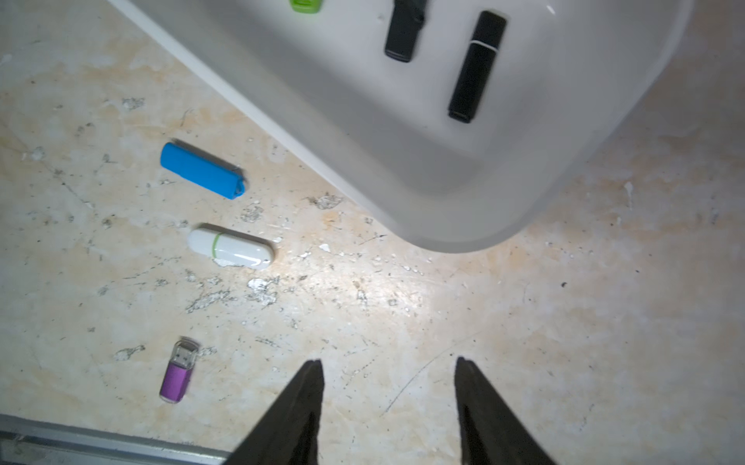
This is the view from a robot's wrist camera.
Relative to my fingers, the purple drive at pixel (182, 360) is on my left.
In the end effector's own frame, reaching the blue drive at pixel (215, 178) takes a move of 10.9 centimeters left, 3.9 centimeters up and 10.6 centimeters forward.
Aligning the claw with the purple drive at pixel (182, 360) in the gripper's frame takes 15.5 centimeters left and 9.1 centimeters down.
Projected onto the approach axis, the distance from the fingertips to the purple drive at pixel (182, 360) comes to 7.7 centimeters.
